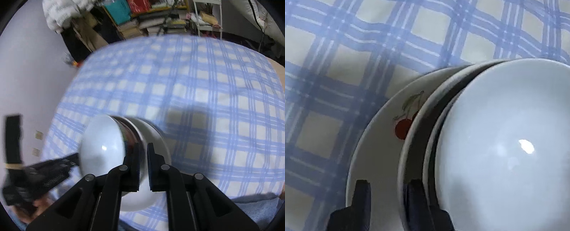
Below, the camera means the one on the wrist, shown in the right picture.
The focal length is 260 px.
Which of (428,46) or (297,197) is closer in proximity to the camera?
(297,197)

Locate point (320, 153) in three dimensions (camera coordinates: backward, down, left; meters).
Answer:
(-0.171, 0.027, 0.074)

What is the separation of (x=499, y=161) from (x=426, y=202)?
0.181ft

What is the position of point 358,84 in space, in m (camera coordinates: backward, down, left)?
(-0.189, -0.023, 0.051)

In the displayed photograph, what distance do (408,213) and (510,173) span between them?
0.218 feet

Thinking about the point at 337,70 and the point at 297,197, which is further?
the point at 337,70

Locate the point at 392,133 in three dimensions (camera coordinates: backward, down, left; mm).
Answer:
(-160, 11, 21)

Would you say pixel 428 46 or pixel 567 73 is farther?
pixel 428 46

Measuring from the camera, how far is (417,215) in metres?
0.094

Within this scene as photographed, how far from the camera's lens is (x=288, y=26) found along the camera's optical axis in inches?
7.27

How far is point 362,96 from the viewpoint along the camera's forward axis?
0.187 m

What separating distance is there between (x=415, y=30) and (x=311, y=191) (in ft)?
0.488

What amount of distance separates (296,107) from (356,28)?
79mm

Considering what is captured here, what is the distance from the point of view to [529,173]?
0.143m

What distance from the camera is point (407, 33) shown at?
0.677 ft

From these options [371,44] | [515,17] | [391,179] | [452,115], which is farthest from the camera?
[515,17]

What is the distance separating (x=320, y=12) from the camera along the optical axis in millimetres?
193

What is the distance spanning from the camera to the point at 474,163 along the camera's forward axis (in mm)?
133

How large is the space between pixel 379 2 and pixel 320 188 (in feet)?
0.518

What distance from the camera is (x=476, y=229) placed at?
0.429 ft

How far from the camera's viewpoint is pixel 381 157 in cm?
15.6

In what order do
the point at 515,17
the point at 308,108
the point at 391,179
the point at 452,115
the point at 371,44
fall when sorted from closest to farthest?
the point at 452,115
the point at 391,179
the point at 308,108
the point at 371,44
the point at 515,17
